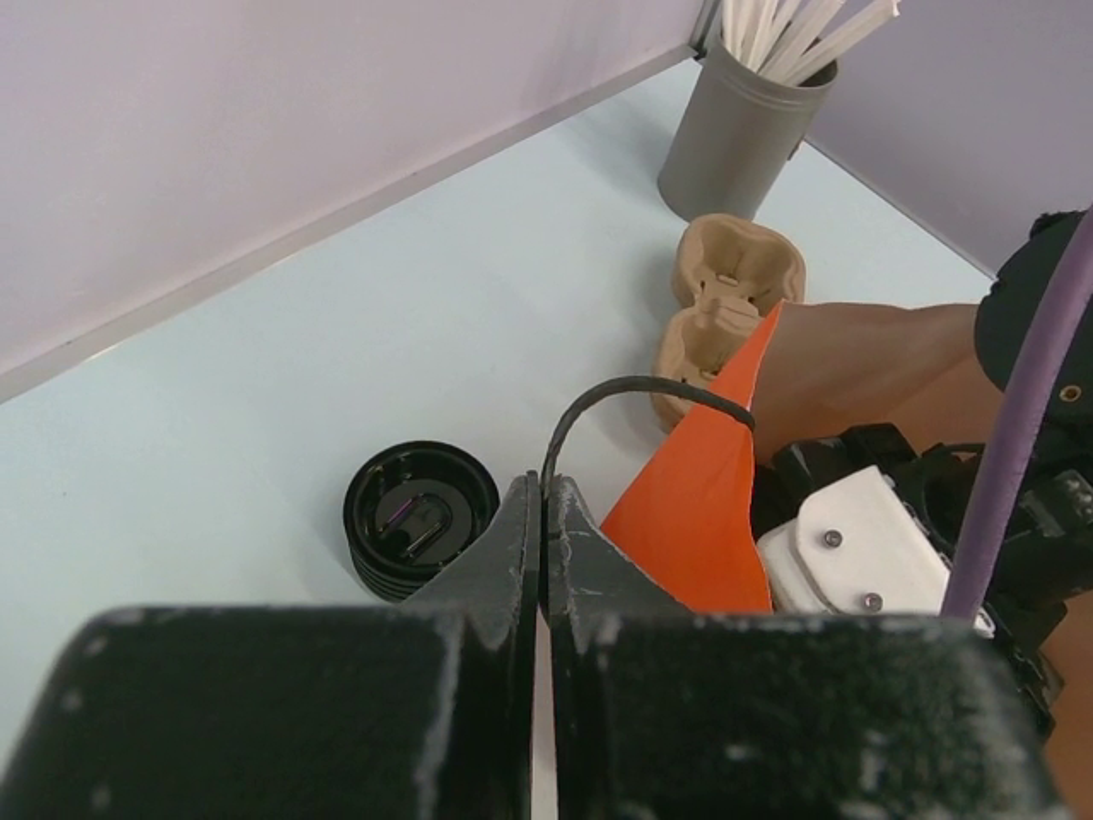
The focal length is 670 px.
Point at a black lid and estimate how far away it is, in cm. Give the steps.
Location: (422, 499)
Edges: (353, 559), (471, 458)
Size in the image = sqrt((471 - 353)**2 + (559 - 458)**2) = 155 px
True size ~ 9.0 cm
Distance = focal length * true size / size in the image = 670 * 9.0 / 155 = 38.9 cm
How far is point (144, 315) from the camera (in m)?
0.493
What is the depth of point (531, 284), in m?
0.574
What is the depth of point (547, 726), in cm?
10.4
